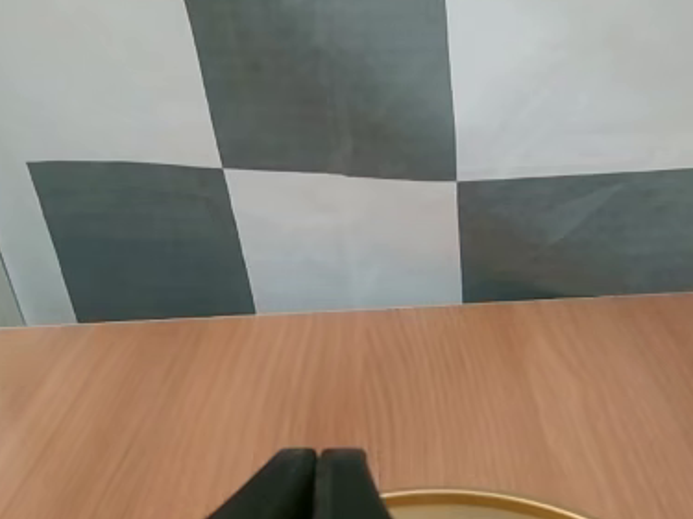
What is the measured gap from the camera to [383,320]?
0.447 meters

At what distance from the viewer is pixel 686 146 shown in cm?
42.9

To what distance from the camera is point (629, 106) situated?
426mm

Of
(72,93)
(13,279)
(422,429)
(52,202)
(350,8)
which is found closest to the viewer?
(422,429)

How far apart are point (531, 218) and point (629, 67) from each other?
10.6 centimetres

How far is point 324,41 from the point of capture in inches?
17.00

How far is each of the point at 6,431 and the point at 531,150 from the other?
0.335 meters

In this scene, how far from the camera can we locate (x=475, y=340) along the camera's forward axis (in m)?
0.417

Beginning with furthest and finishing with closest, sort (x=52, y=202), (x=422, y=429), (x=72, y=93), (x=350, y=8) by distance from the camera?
(x=52, y=202) → (x=72, y=93) → (x=350, y=8) → (x=422, y=429)

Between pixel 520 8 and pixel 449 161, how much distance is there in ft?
0.317

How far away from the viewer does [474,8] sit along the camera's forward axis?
0.419 meters

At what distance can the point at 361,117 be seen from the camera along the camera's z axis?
44.3 cm

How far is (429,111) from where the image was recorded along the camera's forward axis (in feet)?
1.428

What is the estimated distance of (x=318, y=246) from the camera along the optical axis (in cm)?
48.6

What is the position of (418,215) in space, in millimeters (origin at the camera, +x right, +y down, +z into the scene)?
(46, -28, 457)

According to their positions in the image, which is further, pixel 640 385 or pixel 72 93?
pixel 72 93

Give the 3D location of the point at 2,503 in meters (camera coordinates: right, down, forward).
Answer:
(-0.159, 0.113, 0.337)

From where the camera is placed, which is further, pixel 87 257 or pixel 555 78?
pixel 87 257

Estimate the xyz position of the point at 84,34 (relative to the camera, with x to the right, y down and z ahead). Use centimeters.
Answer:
(-16.2, -13.9, 46.3)

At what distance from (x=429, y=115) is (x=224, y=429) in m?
0.218

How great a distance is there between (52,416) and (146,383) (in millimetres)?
51

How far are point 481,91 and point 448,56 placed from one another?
0.093 feet
